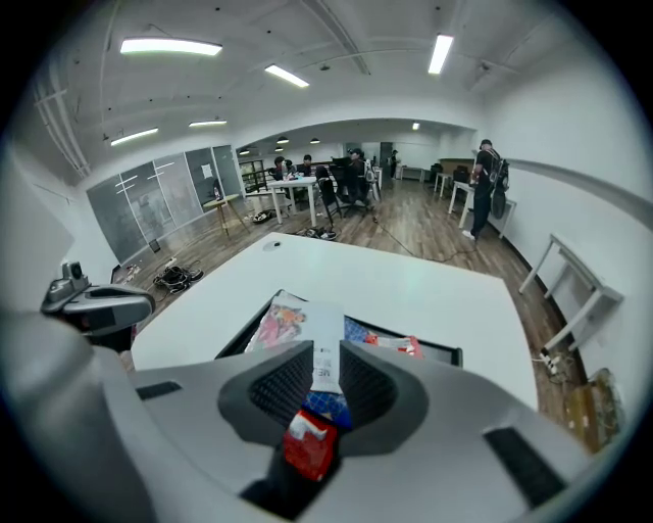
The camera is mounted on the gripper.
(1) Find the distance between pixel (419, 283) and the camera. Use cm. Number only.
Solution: 31.3
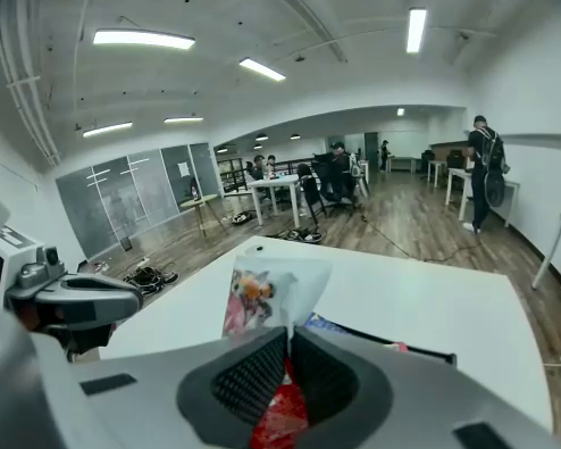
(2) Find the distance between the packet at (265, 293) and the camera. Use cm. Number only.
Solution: 11.9
